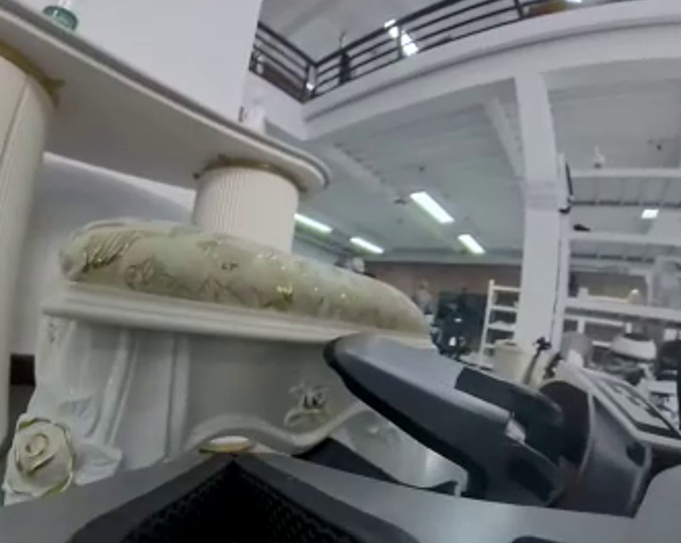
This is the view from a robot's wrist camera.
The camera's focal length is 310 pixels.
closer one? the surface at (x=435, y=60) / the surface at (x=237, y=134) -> The surface at (x=237, y=134)
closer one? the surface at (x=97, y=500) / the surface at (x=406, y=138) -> The surface at (x=97, y=500)
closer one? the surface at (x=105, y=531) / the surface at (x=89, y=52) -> The surface at (x=105, y=531)
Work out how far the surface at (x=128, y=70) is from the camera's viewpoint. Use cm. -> About 35.6 centimeters
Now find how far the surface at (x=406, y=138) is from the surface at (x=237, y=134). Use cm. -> About 356.4 centimeters
